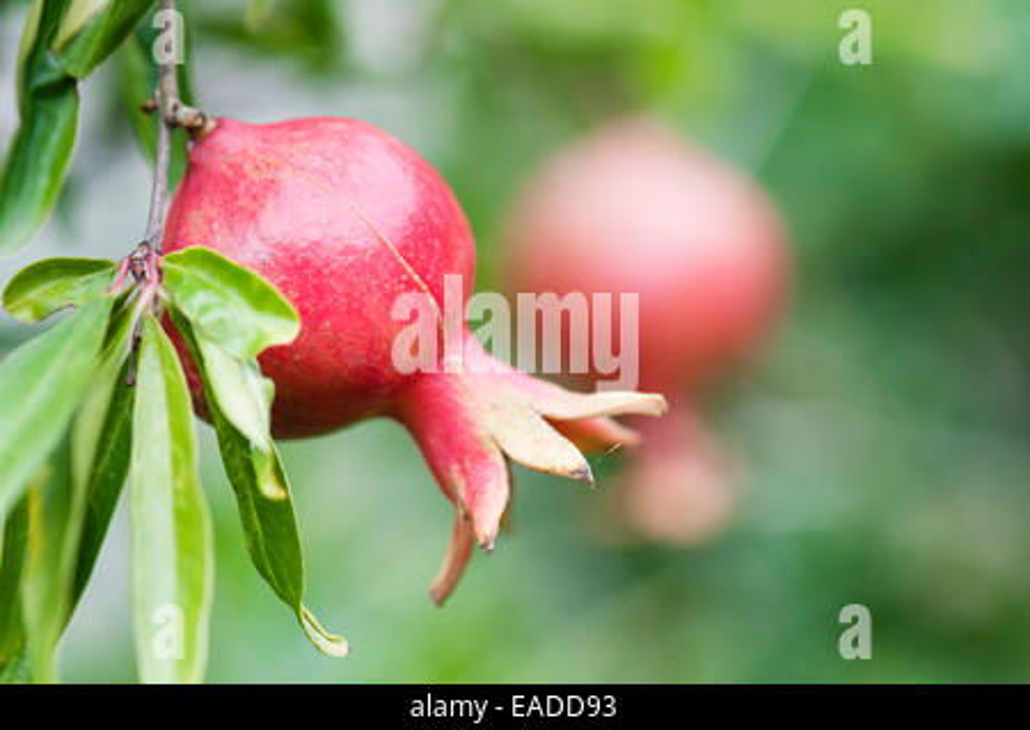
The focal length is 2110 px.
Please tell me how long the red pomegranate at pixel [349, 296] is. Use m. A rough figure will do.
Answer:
approx. 0.09 meters
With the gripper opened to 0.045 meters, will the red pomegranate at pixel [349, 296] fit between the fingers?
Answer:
nope
